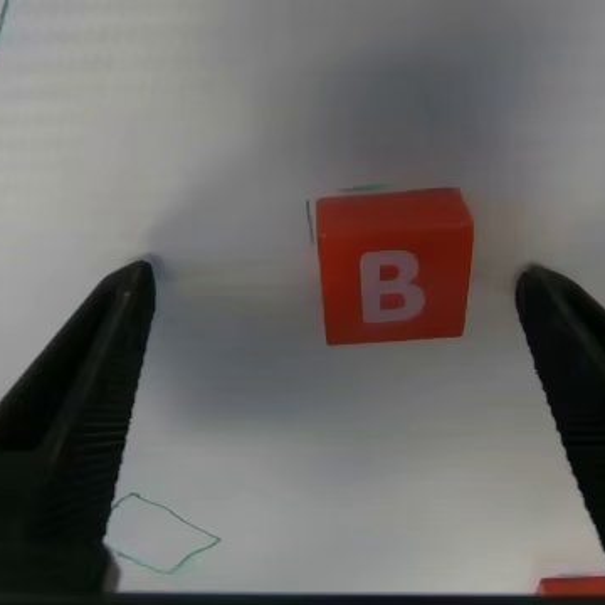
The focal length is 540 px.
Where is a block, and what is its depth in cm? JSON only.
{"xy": [394, 236], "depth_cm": 10.3}
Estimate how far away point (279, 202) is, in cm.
11.8
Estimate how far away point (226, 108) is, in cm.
10.7
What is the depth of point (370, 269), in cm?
10.8
